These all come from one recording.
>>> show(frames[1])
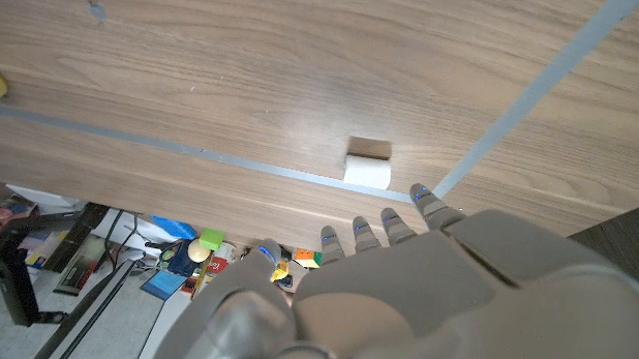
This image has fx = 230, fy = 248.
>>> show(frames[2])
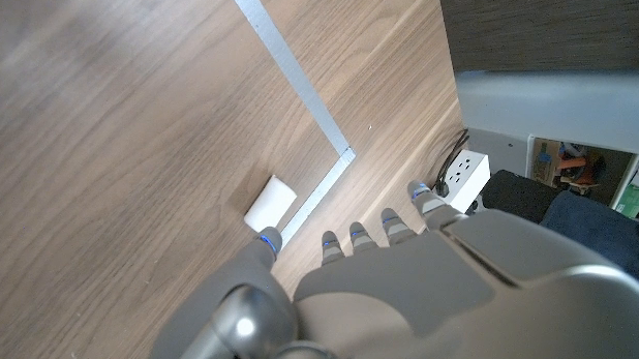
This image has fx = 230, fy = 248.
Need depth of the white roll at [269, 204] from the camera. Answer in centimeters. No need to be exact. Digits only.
24
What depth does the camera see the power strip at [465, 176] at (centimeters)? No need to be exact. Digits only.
40
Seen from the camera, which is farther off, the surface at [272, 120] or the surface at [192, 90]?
surface at [272, 120]
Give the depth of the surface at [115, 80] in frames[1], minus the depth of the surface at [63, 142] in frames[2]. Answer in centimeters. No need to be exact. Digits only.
10
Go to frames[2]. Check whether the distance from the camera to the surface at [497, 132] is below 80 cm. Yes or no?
No.
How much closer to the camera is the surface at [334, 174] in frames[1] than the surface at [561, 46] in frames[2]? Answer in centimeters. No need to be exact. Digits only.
57
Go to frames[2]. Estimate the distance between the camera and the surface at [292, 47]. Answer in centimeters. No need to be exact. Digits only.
22
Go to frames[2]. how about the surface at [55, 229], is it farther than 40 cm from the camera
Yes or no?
No.
